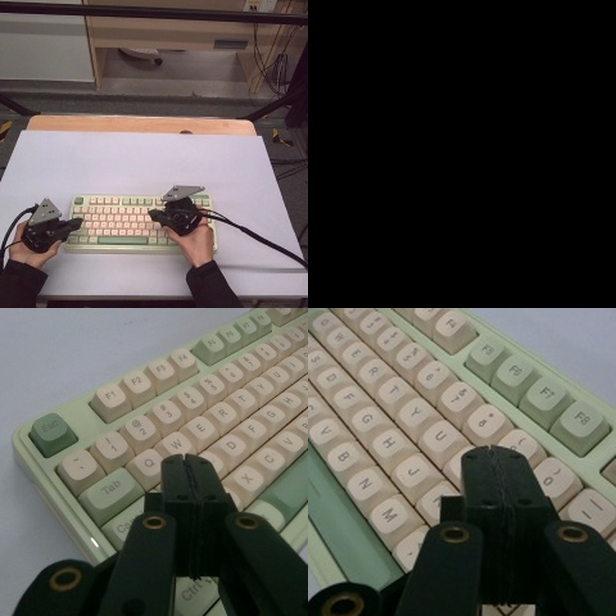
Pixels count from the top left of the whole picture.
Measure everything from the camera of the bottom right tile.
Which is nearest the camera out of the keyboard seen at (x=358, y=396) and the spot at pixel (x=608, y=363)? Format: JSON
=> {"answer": "keyboard seen at (x=358, y=396)"}
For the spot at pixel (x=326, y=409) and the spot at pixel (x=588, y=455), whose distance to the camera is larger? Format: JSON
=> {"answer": "spot at pixel (x=326, y=409)"}
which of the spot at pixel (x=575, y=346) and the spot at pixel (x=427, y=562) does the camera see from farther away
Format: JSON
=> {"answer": "spot at pixel (x=575, y=346)"}
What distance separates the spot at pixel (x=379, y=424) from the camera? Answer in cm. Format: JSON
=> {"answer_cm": 16.7}
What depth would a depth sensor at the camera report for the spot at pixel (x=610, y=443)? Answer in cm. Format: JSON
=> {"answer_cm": 14.8}
